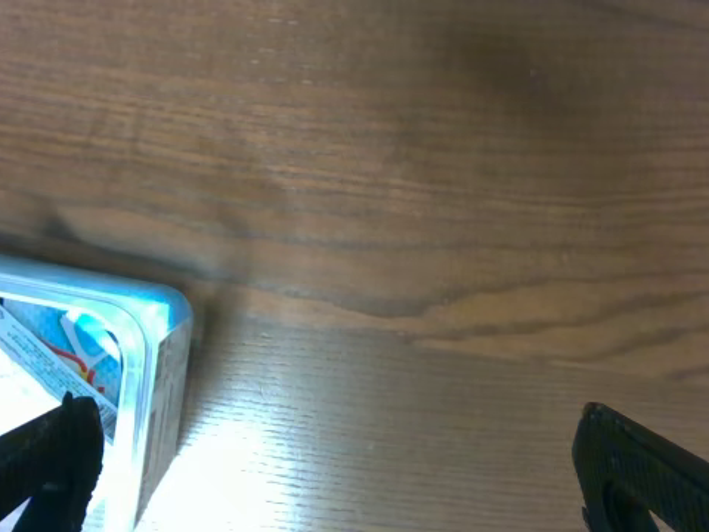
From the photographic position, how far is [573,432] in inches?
10.92

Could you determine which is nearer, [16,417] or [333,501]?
[16,417]

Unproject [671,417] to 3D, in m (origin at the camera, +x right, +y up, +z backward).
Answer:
(0.180, -0.086, -0.278)

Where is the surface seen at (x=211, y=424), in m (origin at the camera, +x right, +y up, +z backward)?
(-0.082, -0.091, -0.271)

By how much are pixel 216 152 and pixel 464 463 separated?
0.224 metres

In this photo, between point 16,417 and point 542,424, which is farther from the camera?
point 542,424

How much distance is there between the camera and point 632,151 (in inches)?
10.44

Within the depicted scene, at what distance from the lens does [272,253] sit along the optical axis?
0.264m

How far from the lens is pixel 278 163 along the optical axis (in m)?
0.260

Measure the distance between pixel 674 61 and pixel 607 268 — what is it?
116 millimetres

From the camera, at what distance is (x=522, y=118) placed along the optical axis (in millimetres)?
262

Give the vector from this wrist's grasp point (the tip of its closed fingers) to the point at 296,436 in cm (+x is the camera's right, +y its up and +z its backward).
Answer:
(-3.0, -6.3, -17.8)

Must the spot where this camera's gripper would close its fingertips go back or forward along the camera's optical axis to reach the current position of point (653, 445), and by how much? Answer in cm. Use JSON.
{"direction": "back", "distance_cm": 1.8}

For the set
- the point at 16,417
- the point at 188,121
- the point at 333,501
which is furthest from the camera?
the point at 333,501

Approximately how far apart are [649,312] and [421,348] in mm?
129

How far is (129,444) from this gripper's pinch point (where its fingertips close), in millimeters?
142

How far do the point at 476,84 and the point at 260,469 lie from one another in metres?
0.246

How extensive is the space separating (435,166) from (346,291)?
0.276ft

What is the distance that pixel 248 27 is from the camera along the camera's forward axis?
25.4 cm

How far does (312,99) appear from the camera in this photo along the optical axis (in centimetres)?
25.8

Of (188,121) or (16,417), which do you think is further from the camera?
(188,121)

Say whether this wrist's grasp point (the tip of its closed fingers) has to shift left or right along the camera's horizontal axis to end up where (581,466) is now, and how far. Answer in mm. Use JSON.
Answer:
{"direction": "right", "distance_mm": 48}

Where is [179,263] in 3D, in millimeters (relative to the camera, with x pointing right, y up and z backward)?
(-98, 1, -263)

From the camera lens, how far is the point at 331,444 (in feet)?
0.900

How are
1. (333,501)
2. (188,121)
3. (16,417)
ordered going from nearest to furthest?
(16,417) → (188,121) → (333,501)

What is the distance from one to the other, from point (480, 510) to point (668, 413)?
0.395 ft

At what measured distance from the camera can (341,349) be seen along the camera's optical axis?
270mm
